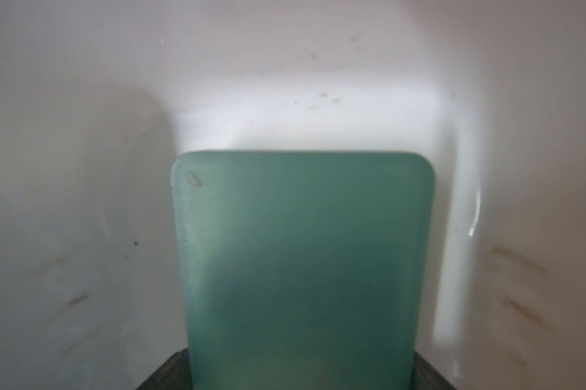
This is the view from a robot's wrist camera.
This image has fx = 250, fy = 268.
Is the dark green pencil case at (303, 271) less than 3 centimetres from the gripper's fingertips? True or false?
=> false
